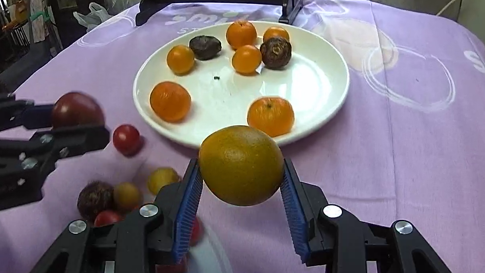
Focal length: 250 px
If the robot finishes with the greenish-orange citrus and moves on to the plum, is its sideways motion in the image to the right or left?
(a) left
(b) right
a
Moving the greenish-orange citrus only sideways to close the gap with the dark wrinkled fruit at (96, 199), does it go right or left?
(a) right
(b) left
b
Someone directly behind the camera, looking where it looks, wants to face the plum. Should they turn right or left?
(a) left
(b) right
a
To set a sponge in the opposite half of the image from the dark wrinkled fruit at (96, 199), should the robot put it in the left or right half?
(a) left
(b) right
b
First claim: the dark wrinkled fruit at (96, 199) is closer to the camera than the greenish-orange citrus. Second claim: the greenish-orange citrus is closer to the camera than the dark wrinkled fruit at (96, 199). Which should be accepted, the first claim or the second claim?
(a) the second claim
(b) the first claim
a
